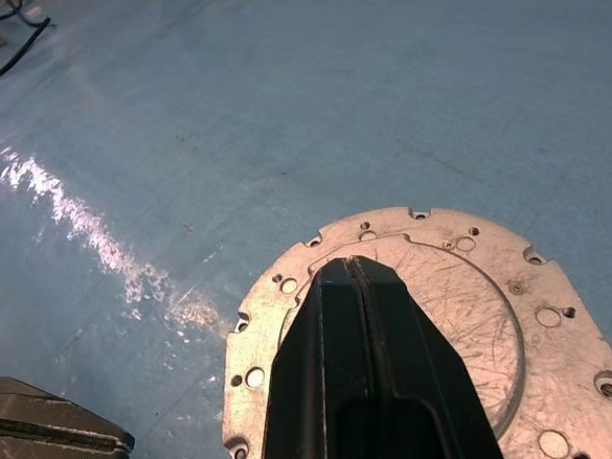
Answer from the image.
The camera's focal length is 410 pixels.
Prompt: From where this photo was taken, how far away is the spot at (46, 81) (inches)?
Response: about 17.4 in

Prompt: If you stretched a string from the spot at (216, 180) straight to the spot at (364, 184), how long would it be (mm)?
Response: about 88 mm

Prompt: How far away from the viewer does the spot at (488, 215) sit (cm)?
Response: about 17.1 cm

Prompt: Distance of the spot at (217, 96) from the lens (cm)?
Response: about 30.3 cm

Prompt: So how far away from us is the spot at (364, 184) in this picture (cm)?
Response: about 20.2 cm

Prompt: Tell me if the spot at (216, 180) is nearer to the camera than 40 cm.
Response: yes

